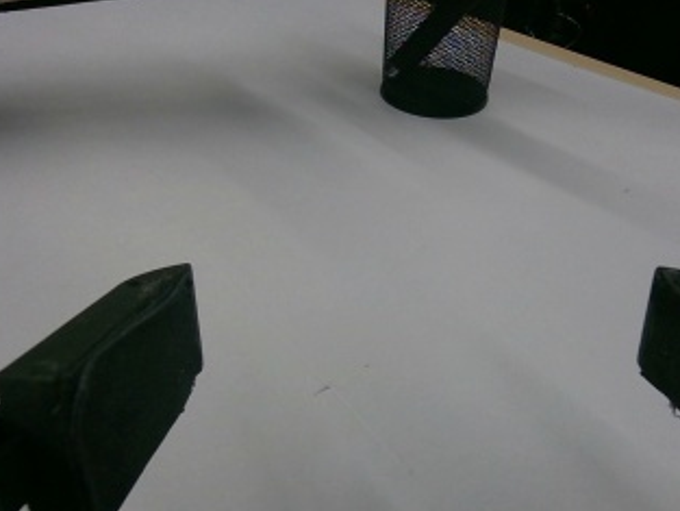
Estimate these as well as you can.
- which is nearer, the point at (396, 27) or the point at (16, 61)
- The point at (396, 27)
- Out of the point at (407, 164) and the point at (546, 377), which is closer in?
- The point at (546, 377)
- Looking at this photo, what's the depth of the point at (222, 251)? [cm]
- About 23.1 centimeters
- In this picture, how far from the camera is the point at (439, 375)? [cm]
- About 17.7 centimeters
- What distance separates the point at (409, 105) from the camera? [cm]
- About 33.8 centimeters
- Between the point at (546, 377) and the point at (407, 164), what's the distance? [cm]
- About 15.8 centimeters
